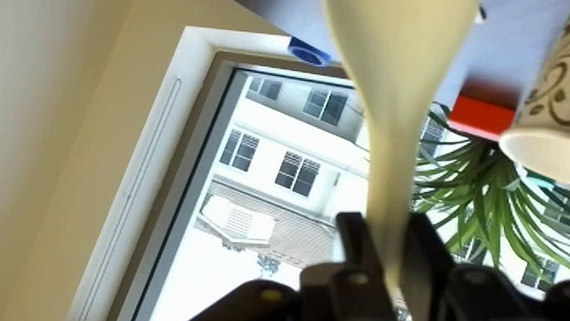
The depth of the surface at <79, 42> is 1.78m.
Between the surface at <11, 257> and the surface at <22, 247>, the distance is 0.04m.
The surface at <22, 247> and the surface at <330, 77> differ in depth, and the closer of them is the surface at <330, 77>.
Comparing the surface at <360, 298> with the surface at <11, 257>, the object at greater depth is the surface at <11, 257>.
Seen from the camera, the surface at <96, 269> lies at a depth of 1.59m.
Measured from the camera, the surface at <176, 158> is 1.70m away.
